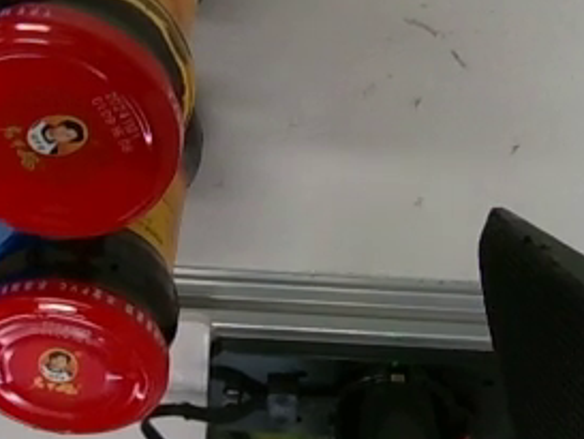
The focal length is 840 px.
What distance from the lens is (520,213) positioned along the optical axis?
15.69 inches

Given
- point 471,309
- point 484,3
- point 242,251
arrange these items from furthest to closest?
point 471,309
point 242,251
point 484,3

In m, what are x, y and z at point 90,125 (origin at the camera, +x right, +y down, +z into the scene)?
(-0.048, -0.023, 0.199)

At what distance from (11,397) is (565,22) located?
24.7cm

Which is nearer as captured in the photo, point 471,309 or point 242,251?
point 242,251

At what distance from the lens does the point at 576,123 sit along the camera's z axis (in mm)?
363

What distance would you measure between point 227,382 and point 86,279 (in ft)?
0.79

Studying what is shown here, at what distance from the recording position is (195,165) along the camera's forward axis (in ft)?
1.18

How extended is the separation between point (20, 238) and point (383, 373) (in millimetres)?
245

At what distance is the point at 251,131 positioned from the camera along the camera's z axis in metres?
0.37

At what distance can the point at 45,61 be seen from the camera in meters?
0.19

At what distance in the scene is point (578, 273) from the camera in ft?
0.37

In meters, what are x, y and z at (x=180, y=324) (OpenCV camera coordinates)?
(-0.058, 0.054, 0.443)

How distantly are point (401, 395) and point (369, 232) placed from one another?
3.59 inches

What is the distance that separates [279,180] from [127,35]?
0.647 feet

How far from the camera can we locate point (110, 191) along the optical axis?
0.698 feet

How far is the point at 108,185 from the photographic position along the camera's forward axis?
0.21 meters

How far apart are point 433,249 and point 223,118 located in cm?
12.5

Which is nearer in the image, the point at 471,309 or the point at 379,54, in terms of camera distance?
the point at 379,54

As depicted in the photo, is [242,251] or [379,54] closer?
[379,54]

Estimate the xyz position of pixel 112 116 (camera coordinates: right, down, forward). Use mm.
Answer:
(-43, -25, 198)

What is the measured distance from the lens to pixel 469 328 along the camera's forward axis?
45.4 cm

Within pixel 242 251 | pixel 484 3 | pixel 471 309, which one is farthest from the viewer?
pixel 471 309
